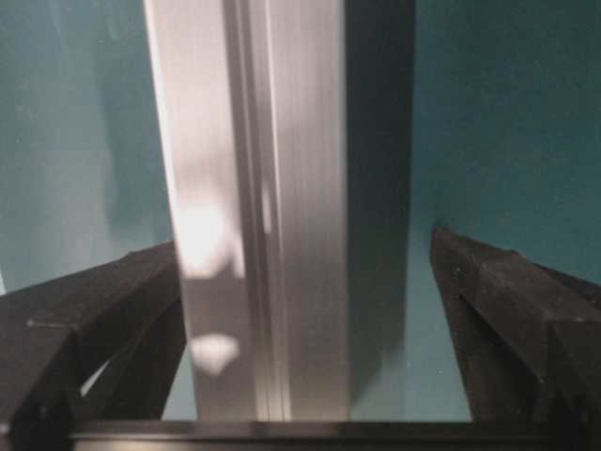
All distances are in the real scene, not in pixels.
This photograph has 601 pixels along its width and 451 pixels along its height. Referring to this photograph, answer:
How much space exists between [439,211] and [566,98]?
0.138ft

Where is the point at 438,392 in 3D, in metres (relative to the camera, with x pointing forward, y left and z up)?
(0.185, -0.043, -0.048)

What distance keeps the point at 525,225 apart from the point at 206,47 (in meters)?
0.111

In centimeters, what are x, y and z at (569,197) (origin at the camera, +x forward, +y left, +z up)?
(16.3, -7.3, 1.0)

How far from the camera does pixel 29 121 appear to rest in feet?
0.496

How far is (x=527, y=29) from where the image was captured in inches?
5.75

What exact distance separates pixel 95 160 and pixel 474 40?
0.098 m

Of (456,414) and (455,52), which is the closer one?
(455,52)

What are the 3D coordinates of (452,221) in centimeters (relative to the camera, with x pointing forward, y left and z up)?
(16.4, -4.2, 0.4)

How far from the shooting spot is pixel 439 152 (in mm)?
157

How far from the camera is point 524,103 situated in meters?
0.153

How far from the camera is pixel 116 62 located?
0.480 feet

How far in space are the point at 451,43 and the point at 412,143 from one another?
2.5 centimetres

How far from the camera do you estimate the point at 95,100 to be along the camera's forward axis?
15.0cm

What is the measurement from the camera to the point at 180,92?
0.295 ft

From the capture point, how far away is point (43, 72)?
147mm

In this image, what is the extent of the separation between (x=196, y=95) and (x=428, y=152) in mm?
82

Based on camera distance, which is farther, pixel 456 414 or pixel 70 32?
pixel 456 414

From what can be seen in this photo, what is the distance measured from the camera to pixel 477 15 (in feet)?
0.474

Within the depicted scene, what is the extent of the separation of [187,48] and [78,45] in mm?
70
